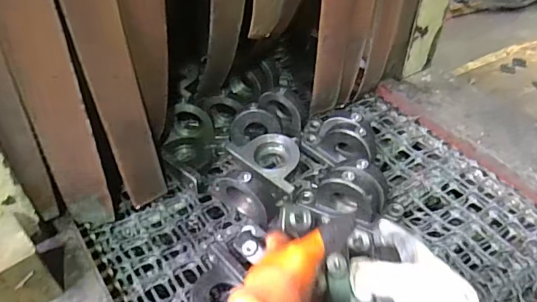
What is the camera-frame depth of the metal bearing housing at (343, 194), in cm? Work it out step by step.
Edges: (318, 179), (387, 201)
Real size parallel to the image plane ≈ 11.1 cm
Size in pixels = √((387 − 318)² + (201 − 179)²) = 72 px
Focal length ≈ 450 px
Distance from the camera = focal length × real size ÷ size in pixels = 450 × 11.1 ÷ 72 = 69.4 cm
